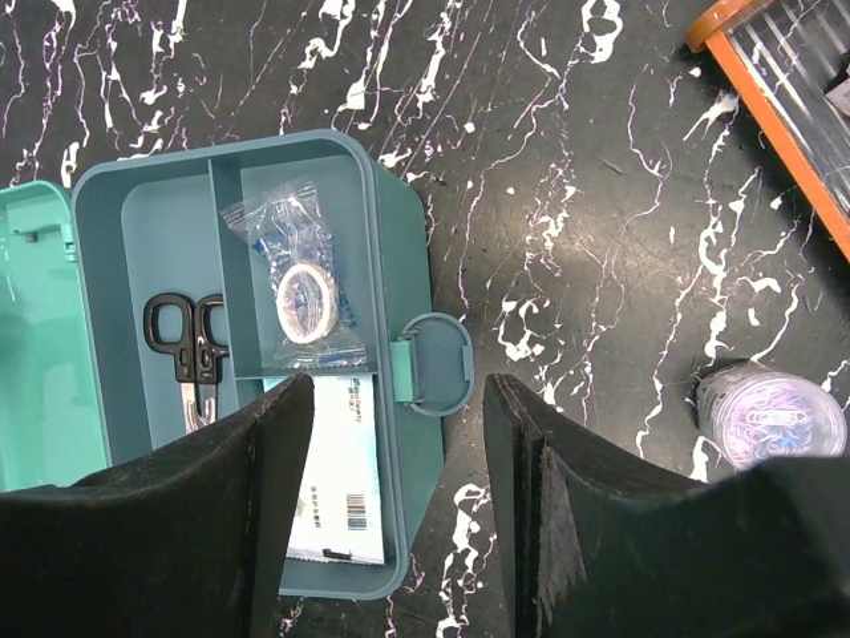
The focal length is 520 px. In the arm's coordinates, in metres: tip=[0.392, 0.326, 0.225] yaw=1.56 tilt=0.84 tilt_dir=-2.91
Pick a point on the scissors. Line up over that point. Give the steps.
Scissors: pixel (195, 355)
Spot straight below the gripper: (458, 344)
Gap right in the image: about -0.137 m
Gap up in the image: about -0.009 m
Image right, in the arm's axes = (cos(yaw), sin(yaw)) = (cos(1.56), sin(1.56)) = (0.011, 1.000)
Image up, in the arm's axes = (-sin(yaw), cos(yaw)) = (-1.000, 0.011)
Move = gap right * image right + gap up * image up = -0.137 * (0.011, 1.000) + (-0.009) * (-1.000, 0.011) = (0.007, -0.137) m
New position = tip + move = (0.392, 0.326) + (0.007, -0.137) = (0.399, 0.189) m
Length of the move = sqrt(0.007^2 + (-0.137)^2) = 0.137 m
Lined up before the move (within 0.02 m)? 0.137 >= 0.02, so no
